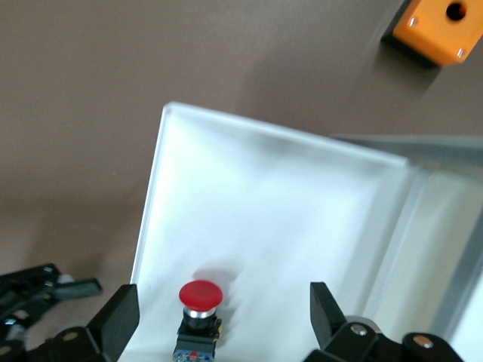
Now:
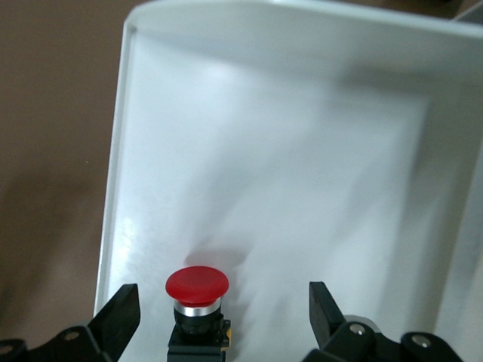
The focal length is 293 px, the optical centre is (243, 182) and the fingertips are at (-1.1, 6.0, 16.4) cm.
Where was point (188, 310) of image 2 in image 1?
[193, 313]
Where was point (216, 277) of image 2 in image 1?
[214, 290]
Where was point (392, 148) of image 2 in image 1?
[350, 210]
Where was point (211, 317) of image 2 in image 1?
[209, 319]
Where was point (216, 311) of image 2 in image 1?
[212, 314]
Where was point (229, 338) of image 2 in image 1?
[220, 332]
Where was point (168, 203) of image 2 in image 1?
[185, 235]
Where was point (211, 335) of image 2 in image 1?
[208, 330]
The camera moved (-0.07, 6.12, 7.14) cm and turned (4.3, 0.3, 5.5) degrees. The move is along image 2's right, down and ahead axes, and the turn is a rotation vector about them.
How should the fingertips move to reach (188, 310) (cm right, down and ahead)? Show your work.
Same point in image 1: (193, 313)
Lens distortion: small
Corrected for the turn = (193, 313) rotated by (-4.3, -0.3, -5.5) degrees = (204, 345)
Shift in y = 345 − 310 = 35 px
Pixels from centre = 345 − 182 = 163 px
Depth = (focal length × move down − pixels from centre × move ahead) ÷ shift = (293 × 6.12 − 163 × 7.14) ÷ 35 = (1793.16 − 1163.82) ÷ 35 = 629.34 ÷ 35 = 18.0 cm
Right of the camera = (x − centre x) × depth ÷ focal length = (188 − 243) × 18.0 ÷ 293 = -3.4 cm
Down from the camera = (y − centre y) × depth ÷ focal length = (310 − 182) × 18.0 ÷ 293 = 7.9 cm
From the fingertips = (right, down, depth) − fingertips = (-3.4, 7.9, 18.0) − (-1.1, 6.0, 16.4) = (-2.3, 1.9, 1.6) cm
Would the fingertips close on that exact spot? no
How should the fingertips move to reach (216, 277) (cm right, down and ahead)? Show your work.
Same point in image 1: (214, 290)
Lens distortion: small
Corrected for the turn = (214, 290) rotated by (-4.3, -0.3, -5.5) degrees = (223, 318)
Shift in y = 318 − 277 = 41 px
Pixels from centre = 318 − 182 = 136 px
Depth = (focal length × move down − pixels from centre × move ahead) ÷ shift = (293 × 6.12 − 136 × 7.14) ÷ 41 = (1793.16 − 971.04) ÷ 41 = 822.12 ÷ 41 = 20.1 cm
Right of the camera = (x − centre x) × depth ÷ focal length = (216 − 243) × 20.1 ÷ 293 = -1.9 cm
Down from the camera = (y − centre y) × depth ÷ focal length = (277 − 182) × 20.1 ÷ 293 = 6.5 cm
From the fingertips = (right, down, depth) − fingertips = (-1.9, 6.5, 20.1) − (-1.1, 6.0, 16.4) = (-0.8, 0.5, 3.7) cm
Would the fingertips close on that exact spot? no
